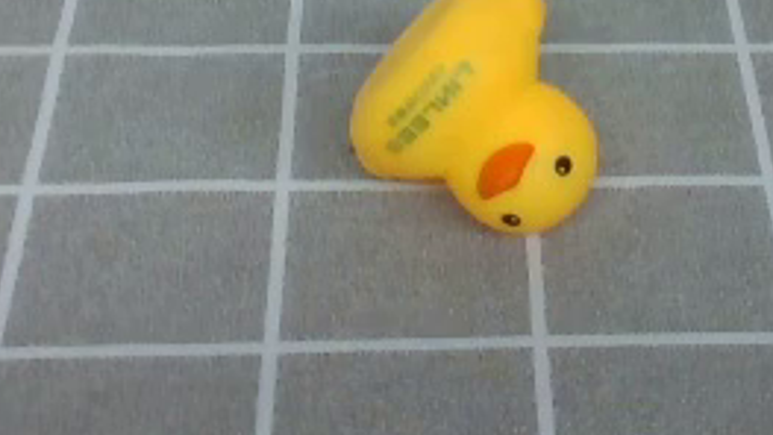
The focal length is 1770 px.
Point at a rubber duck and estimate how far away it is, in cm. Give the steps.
Position in the image: (457, 110)
Endpoints: (391, 50), (596, 144)
Apparent size = √((596 − 391)² + (144 − 50)²) = 226 px
Physical size ≈ 4.3 cm
Distance from the camera = focal length × physical size ÷ apparent size = 1770 × 4.3 ÷ 226 = 33.7 cm
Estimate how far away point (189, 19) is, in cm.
38.9
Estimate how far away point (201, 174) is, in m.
0.354
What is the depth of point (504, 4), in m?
0.343
